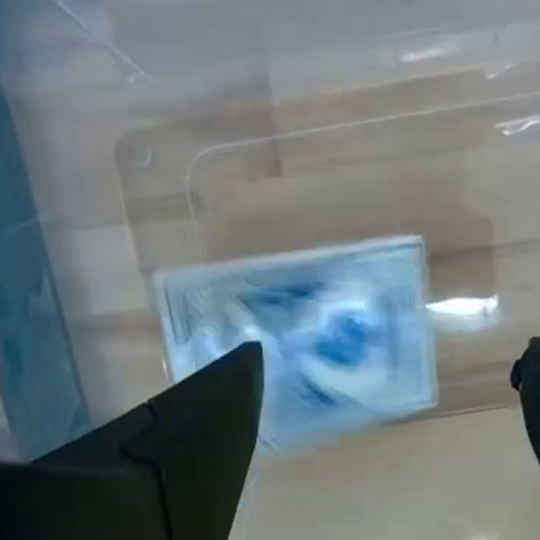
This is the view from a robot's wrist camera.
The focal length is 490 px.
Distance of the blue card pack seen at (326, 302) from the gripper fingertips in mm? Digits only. 64
